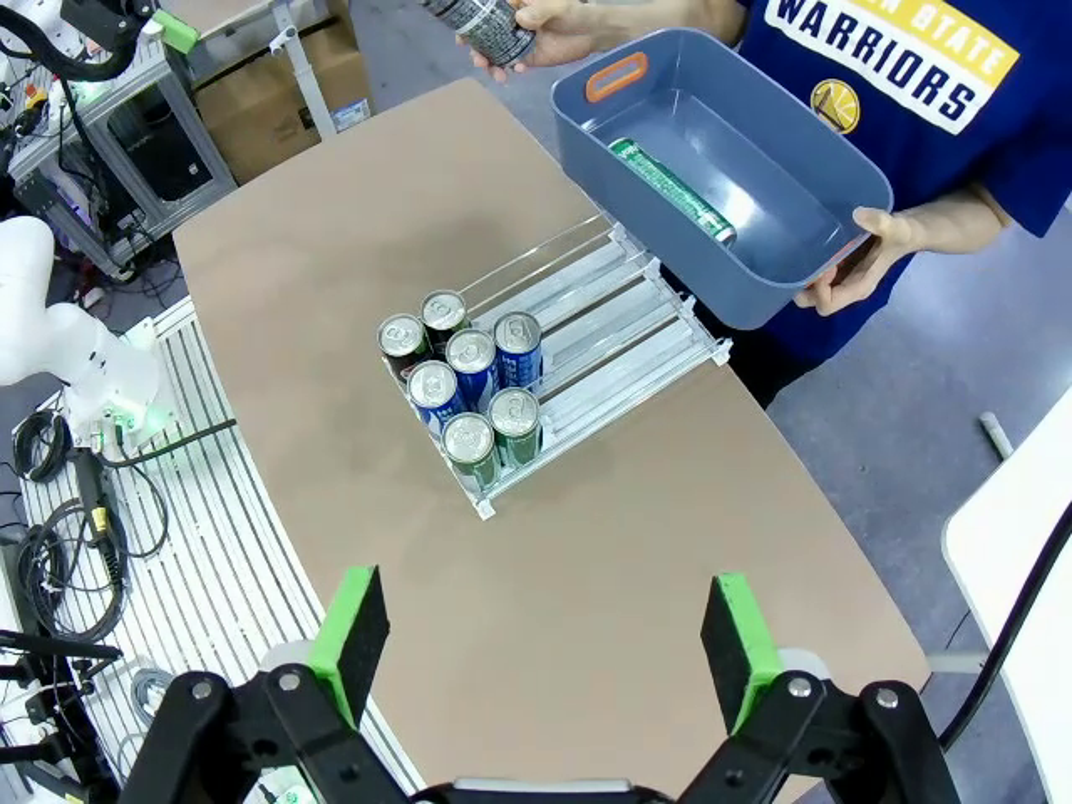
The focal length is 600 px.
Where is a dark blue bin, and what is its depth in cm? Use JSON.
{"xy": [788, 180], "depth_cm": 53.6}
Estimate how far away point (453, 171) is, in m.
0.883
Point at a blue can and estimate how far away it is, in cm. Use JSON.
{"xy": [432, 384], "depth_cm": 60.6}
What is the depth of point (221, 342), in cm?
79.3
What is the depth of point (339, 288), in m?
0.814
